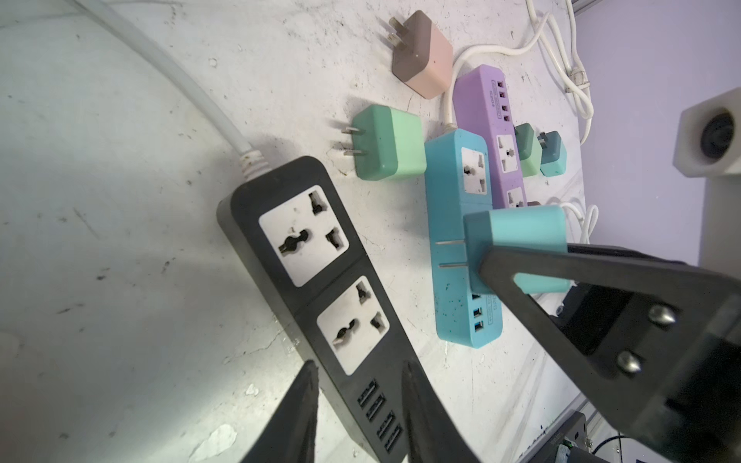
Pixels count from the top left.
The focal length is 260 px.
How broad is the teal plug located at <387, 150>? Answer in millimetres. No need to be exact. 50
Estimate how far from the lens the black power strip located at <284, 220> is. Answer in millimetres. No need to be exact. 115
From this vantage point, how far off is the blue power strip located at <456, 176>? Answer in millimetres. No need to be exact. 198
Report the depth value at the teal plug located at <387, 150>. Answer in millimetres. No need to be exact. 161
